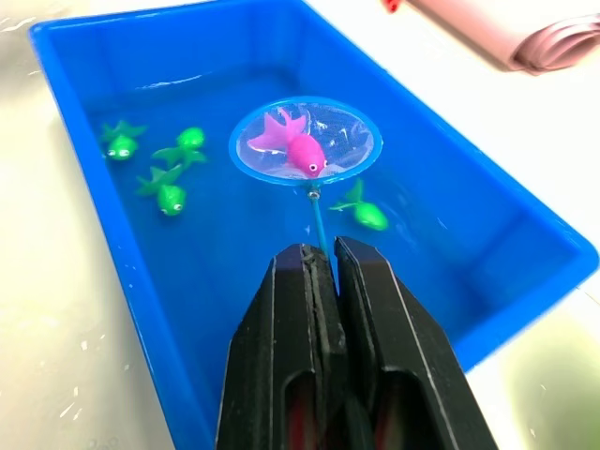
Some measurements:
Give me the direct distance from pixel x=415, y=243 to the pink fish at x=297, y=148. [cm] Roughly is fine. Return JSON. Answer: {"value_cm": 12}
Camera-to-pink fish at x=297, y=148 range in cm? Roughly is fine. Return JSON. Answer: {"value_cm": 19}
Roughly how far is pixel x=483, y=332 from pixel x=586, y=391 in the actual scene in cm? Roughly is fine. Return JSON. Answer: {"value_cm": 12}
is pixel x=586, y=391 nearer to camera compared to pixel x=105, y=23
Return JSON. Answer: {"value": true}
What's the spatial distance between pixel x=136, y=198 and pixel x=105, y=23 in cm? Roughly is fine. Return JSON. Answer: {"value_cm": 12}
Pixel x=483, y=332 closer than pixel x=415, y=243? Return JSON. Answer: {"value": true}
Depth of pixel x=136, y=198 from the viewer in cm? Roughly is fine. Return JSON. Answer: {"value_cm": 25}
